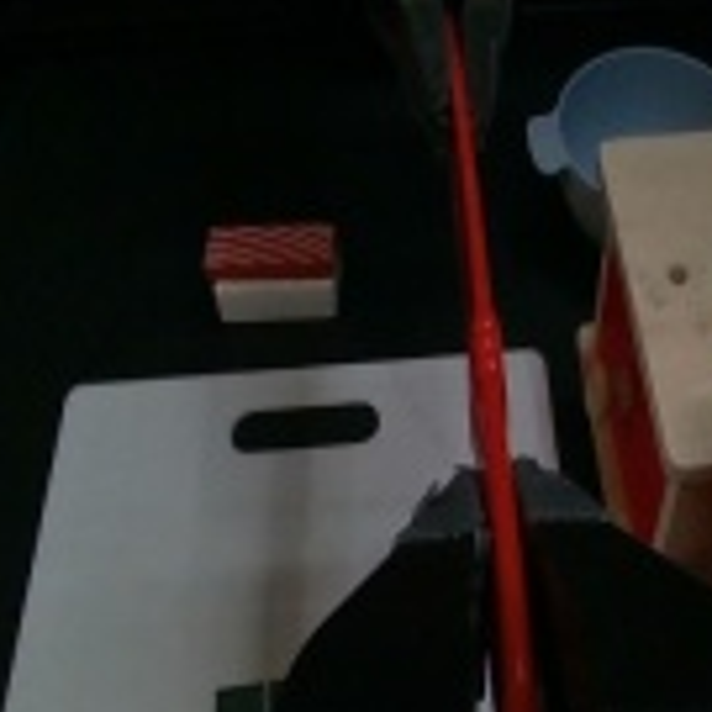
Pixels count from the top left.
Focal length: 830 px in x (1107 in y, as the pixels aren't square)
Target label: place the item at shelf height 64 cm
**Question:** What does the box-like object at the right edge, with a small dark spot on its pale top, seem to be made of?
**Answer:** It seems to be made of wood.

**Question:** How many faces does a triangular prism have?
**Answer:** A triangular prism has five faces.

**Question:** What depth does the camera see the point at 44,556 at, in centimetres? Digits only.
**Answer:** 43.4

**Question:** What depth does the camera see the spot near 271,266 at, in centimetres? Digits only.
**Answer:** 48.1

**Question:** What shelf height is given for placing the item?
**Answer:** The shelf height given is 64 cm.

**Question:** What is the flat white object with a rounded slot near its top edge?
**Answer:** A cutting board

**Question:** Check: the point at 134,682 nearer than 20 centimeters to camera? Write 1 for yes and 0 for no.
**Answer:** 0

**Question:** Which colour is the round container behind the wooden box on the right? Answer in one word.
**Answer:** Blue

